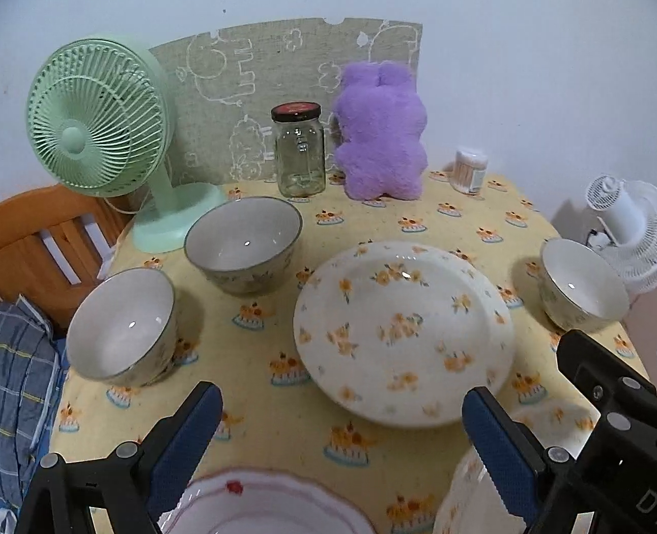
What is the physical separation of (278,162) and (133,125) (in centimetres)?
23.5

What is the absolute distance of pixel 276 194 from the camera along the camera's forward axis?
0.50m

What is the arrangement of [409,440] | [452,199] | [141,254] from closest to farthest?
[409,440] < [141,254] < [452,199]

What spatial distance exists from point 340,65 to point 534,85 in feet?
1.24

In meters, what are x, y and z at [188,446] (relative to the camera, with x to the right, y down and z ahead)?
(-0.044, 0.054, 0.078)

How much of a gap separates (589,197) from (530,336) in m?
0.46

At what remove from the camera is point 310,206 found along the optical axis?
0.47 m

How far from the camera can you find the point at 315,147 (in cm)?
43.0

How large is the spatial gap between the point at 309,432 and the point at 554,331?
11.39 inches

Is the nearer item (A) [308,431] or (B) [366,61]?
(A) [308,431]

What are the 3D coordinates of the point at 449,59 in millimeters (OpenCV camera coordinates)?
(197, -360, 418)

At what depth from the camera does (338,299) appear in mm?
306

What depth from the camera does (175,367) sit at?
0.28 metres

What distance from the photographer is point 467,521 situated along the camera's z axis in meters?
0.14

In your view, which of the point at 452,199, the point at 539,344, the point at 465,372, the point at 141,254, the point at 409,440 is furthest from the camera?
the point at 452,199

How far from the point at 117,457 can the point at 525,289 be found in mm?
410

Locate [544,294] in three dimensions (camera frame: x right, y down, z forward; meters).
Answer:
(0.226, 0.024, 0.271)

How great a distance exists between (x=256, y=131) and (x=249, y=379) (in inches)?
16.05

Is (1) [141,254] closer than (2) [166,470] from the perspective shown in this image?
No

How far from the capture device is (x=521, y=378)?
0.25 meters

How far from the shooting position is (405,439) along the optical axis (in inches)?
8.67

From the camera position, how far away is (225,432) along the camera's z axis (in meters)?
0.23
